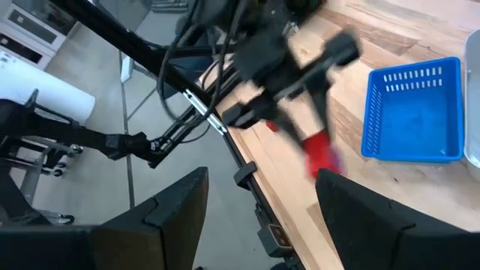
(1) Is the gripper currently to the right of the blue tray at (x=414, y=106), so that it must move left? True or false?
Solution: false
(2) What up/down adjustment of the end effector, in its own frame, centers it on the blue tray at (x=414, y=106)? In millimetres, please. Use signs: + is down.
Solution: 36
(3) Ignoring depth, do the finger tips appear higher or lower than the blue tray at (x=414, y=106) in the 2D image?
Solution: lower
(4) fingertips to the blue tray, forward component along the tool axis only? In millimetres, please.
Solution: 290
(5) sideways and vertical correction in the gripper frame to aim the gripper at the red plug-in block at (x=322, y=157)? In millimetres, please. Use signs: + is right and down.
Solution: (75, 53)
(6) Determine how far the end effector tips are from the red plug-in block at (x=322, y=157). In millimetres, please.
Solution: 162
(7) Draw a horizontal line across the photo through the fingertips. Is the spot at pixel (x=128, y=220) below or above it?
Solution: below
